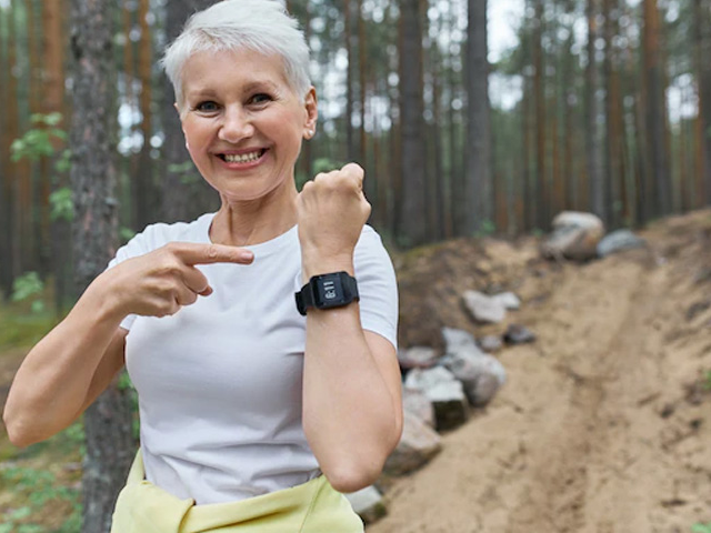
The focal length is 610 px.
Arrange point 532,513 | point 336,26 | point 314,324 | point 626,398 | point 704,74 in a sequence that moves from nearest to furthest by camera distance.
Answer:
point 314,324 → point 532,513 → point 626,398 → point 704,74 → point 336,26

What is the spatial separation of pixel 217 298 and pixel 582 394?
5621mm

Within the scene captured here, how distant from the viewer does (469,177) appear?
10.9m

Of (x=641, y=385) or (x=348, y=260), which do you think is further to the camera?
(x=641, y=385)

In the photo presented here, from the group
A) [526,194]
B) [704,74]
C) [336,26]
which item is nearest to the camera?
[704,74]

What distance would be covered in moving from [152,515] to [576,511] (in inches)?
161

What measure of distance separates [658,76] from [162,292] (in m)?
16.1

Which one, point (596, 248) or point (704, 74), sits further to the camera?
point (704, 74)

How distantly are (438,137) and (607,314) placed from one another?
12.9 m

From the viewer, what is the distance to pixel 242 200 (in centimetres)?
145

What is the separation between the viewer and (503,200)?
30137 mm

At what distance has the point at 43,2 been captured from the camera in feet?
36.5

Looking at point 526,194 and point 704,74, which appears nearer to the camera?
point 704,74

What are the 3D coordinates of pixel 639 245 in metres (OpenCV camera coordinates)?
(4.42, -0.32, 9.58)

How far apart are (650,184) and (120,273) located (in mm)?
18787

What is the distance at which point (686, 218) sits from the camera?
12.6m

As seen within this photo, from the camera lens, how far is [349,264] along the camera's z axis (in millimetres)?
1202

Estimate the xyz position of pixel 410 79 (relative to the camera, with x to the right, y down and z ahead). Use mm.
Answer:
(1053, -3594, 11714)

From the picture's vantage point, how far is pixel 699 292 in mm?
7378

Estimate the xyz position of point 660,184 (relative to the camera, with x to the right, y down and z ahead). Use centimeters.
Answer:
(760, -204, 1535)

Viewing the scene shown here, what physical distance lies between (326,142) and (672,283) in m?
15.5

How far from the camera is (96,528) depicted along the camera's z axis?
324cm

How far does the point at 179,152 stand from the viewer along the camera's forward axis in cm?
458
